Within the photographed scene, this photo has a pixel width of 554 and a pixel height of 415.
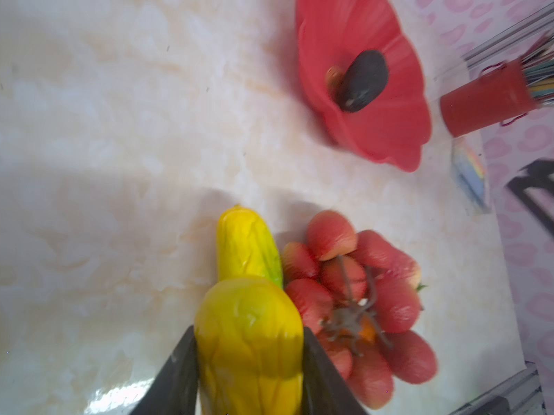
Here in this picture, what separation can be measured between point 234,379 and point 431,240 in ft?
1.401

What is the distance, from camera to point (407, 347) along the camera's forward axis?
190mm

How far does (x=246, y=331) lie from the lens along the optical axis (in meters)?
0.077

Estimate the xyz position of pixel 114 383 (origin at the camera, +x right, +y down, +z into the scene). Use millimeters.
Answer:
(-103, 104, 135)

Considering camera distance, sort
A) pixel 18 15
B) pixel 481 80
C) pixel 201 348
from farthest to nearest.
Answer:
pixel 481 80 > pixel 18 15 > pixel 201 348

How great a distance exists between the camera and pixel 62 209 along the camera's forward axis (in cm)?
13.2

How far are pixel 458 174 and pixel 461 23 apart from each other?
390 millimetres

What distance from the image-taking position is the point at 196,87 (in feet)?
0.669

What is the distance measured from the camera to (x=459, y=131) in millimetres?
535

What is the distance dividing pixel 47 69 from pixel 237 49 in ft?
0.543

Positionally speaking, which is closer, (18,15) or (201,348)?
(201,348)

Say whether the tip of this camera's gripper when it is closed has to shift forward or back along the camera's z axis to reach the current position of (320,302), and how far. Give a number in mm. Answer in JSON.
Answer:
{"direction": "forward", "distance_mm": 76}

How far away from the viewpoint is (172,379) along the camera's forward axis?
0.064m

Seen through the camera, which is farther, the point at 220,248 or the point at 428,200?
the point at 428,200

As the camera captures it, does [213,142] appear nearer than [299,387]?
No

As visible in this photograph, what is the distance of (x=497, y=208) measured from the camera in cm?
67.2

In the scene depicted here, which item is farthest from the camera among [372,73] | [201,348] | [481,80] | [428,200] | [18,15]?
[481,80]

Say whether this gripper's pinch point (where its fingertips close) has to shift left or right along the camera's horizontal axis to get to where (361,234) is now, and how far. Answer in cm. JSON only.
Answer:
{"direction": "right", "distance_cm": 8.5}

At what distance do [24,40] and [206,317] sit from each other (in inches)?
8.12

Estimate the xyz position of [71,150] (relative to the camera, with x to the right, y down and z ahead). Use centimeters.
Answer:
(-13.8, -3.6, 14.0)

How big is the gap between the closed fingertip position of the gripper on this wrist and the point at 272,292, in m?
0.024

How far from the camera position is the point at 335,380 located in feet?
0.224

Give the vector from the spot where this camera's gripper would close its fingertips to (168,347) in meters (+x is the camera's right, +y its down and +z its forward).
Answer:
(-0.065, 0.042, 0.063)

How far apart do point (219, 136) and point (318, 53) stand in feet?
0.651

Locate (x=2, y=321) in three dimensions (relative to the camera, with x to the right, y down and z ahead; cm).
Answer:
(-15.0, 5.9, 11.0)

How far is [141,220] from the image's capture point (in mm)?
160

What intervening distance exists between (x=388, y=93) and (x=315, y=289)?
1.069ft
